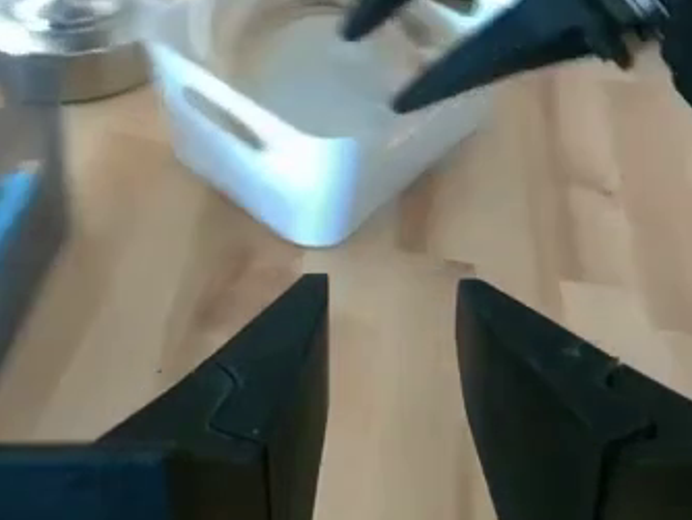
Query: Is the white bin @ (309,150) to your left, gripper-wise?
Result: yes
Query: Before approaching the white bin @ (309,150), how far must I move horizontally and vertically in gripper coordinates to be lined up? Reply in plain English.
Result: The alignment correction needed for the white bin @ (309,150) in the gripper's frame is 2.1 cm to the left and 3.0 cm down.
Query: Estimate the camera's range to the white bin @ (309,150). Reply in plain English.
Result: The photo places the white bin @ (309,150) at a depth of 29.9 cm.
